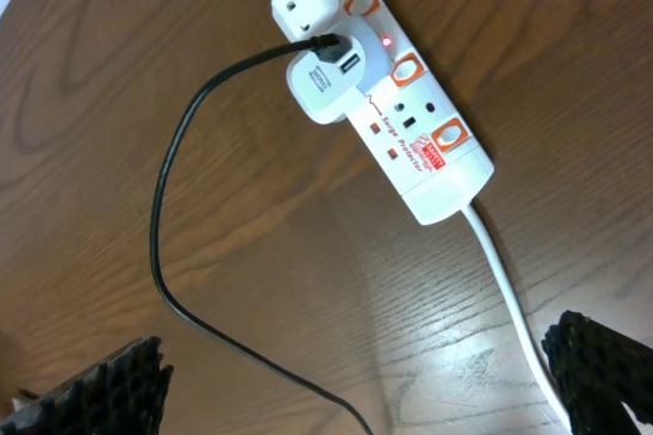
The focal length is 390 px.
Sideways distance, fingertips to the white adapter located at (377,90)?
Right: 2.5 centimeters
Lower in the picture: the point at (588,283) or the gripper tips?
The gripper tips
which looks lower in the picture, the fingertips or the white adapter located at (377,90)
The fingertips
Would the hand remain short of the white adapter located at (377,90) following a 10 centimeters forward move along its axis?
Yes
